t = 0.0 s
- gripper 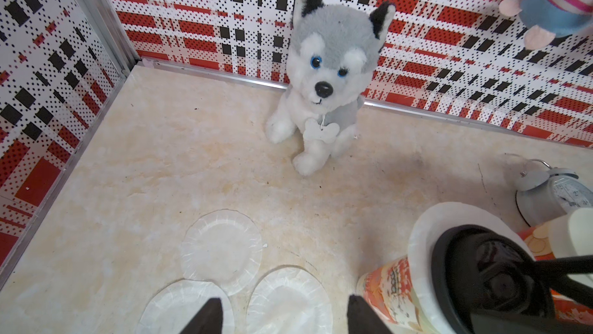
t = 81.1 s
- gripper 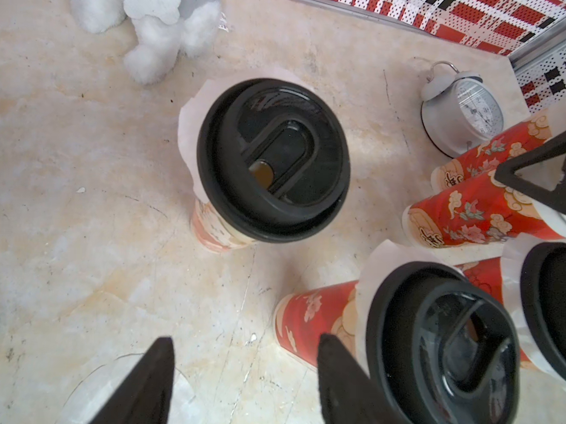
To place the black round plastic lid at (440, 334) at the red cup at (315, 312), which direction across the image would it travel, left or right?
left
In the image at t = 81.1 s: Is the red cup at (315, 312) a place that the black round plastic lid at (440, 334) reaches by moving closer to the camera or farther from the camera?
farther
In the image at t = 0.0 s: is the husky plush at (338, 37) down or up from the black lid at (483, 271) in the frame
up
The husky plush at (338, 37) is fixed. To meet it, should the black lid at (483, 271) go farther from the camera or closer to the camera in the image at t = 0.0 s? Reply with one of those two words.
farther
